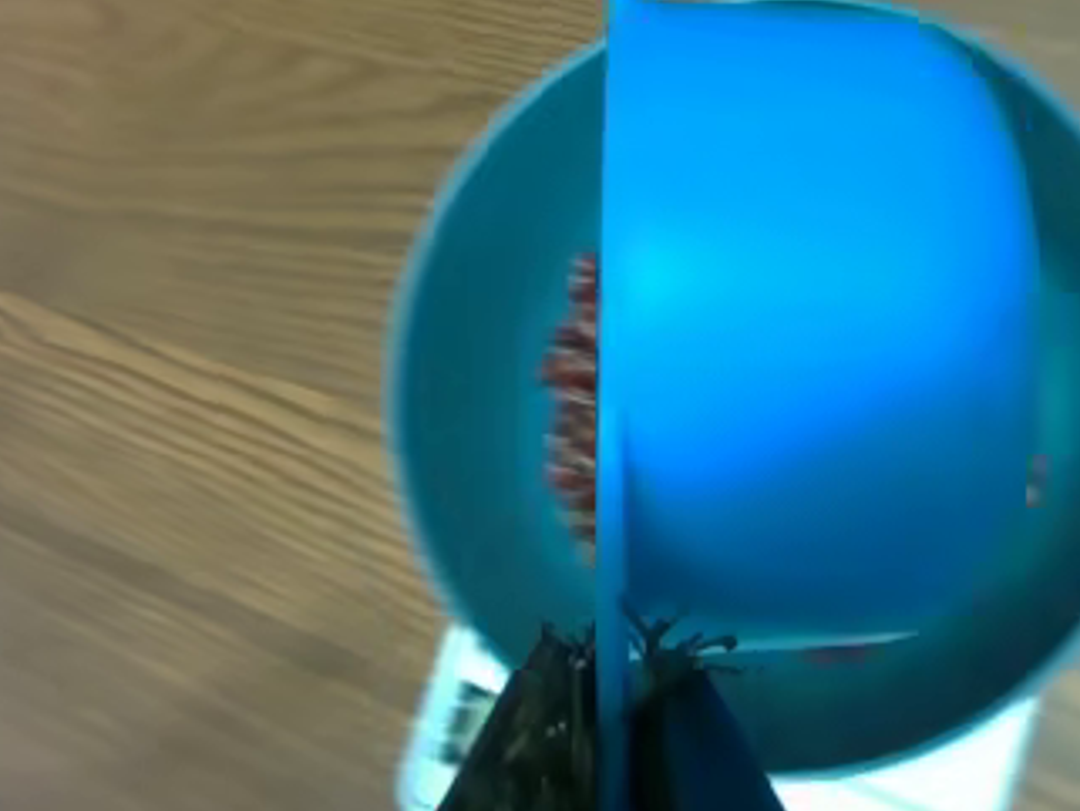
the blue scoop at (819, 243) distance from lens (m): 0.098
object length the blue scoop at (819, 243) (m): 0.065
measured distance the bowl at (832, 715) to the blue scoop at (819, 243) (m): 0.171
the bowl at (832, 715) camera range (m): 0.237
